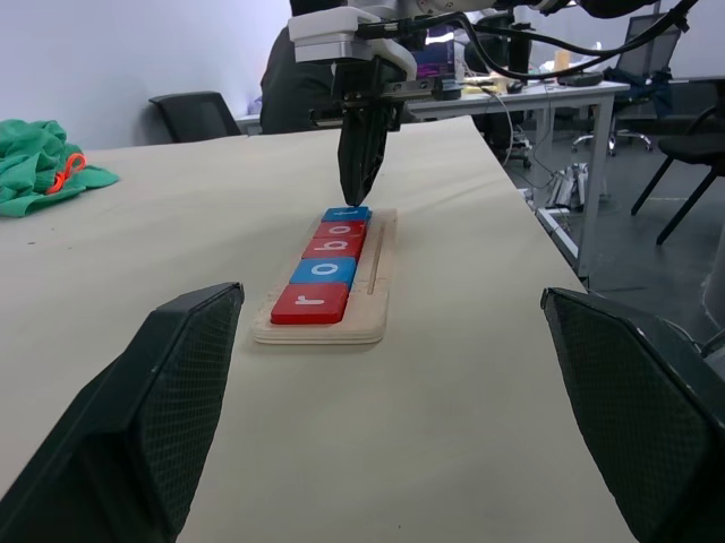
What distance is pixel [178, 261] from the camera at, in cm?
29.1 cm

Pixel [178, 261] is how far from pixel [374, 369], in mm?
177 mm

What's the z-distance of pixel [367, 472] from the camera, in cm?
13.0 cm

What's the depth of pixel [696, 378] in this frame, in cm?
6.1 cm

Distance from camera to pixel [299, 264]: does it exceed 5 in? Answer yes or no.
yes

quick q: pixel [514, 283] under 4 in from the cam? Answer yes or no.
no

